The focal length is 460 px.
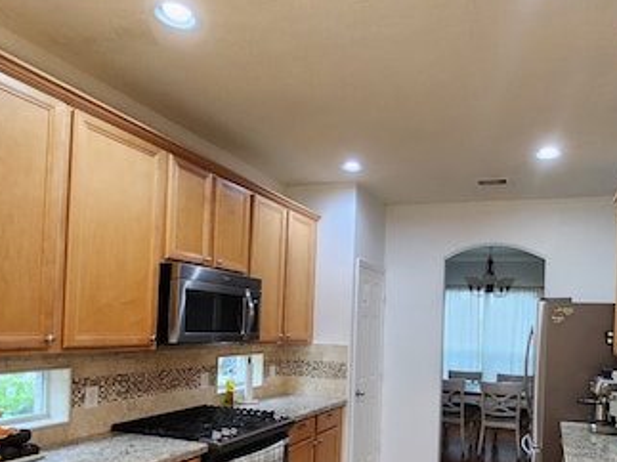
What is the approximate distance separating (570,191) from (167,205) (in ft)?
10.5

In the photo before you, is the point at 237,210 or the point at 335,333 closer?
the point at 237,210

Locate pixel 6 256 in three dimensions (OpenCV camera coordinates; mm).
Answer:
(-1083, 134, 2003)

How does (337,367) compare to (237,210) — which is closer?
(237,210)

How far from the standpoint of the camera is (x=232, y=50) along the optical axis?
2.38 meters

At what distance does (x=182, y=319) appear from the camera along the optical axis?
261 centimetres

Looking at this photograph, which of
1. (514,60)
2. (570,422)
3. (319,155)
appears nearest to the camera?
(514,60)

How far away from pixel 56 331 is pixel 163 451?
698 mm

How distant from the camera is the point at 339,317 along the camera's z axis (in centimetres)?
402

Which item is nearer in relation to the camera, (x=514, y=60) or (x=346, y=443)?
(x=514, y=60)

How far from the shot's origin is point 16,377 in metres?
2.38

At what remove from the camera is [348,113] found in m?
2.88

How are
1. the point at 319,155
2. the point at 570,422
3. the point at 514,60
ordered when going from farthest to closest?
the point at 319,155 → the point at 570,422 → the point at 514,60

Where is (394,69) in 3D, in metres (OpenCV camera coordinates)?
(0.44, -0.74, 2.35)

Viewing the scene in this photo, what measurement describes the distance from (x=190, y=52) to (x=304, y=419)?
7.53 feet

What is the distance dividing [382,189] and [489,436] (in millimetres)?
4130

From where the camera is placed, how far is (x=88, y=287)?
2280mm

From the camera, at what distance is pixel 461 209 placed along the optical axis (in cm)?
445

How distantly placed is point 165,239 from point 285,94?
1.01 m

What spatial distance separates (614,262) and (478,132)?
1.99 m

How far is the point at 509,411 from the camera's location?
16.6ft

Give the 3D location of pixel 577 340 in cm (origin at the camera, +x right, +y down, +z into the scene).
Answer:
(195, 78, 295)

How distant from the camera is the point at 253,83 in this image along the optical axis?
8.73 ft
